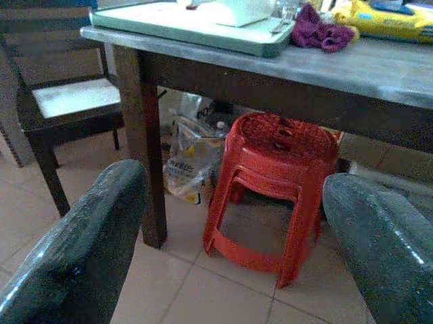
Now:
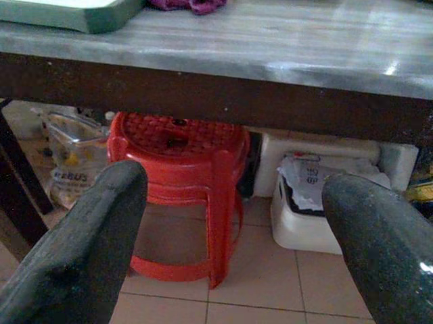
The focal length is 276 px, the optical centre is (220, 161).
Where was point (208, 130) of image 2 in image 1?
[308, 143]
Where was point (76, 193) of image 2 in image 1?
[181, 181]
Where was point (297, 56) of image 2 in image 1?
[402, 84]
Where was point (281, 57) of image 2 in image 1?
[389, 84]
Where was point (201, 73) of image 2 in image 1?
[330, 88]
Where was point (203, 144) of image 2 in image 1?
[303, 152]
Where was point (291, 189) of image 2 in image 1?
hidden
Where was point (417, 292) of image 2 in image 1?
on the gripper
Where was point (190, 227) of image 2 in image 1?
[267, 232]
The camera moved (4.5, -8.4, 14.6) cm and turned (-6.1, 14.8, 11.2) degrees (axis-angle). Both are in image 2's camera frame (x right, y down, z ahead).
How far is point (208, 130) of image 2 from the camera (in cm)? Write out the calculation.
Same point in image 1: (308, 143)
Lens distortion: small
Corrected for the turn = (308, 143) rotated by (6.1, -14.8, -11.2) degrees = (227, 105)
Parallax in y = 105 − 130 = -25 px
Pixels from centre = 105 − 161 = -56 px
Depth = (focal length × move down − pixels from centre × move ahead) ÷ parallax = (276 × (-8.4) − (-56) × 14.6) ÷ (-25) = (-2318.4 − (-817.6)) ÷ (-25) = -1500.8 ÷ (-25) = 60.0 cm
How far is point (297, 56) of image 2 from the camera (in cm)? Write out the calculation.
Same point in image 1: (402, 84)
Lens distortion: small
Corrected for the turn = (402, 84) rotated by (6.1, -14.8, -11.2) degrees = (299, 37)
Parallax in y = 37 − 56 = -19 px
Pixels from centre = 37 − 161 = -124 px
Depth = (focal length × move down − pixels from centre × move ahead) ÷ parallax = (276 × (-8.4) − (-124) × 14.6) ÷ (-19) = (-2318.4 − (-1810.4)) ÷ (-19) = -508 ÷ (-19) = 26.7 cm
